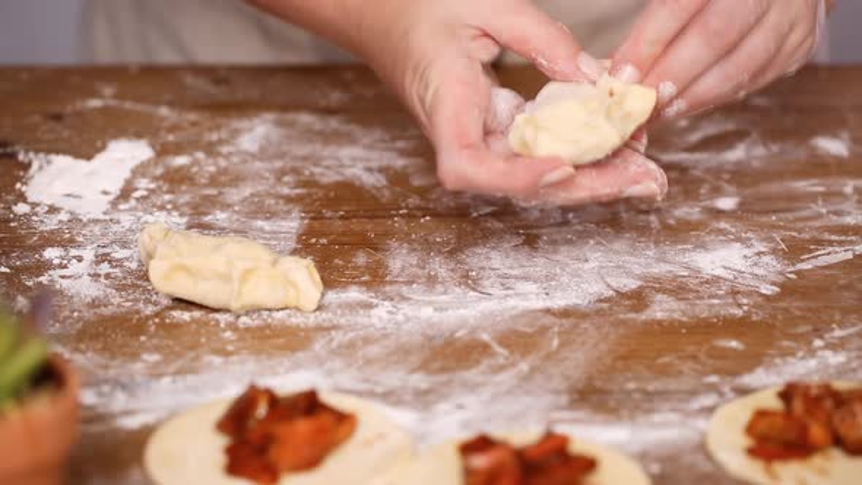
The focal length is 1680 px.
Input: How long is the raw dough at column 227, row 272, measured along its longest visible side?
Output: 10 cm, roughly.
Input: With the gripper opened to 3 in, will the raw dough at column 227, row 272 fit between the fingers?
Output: Yes.
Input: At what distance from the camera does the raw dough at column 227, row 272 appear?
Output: About 90 cm.
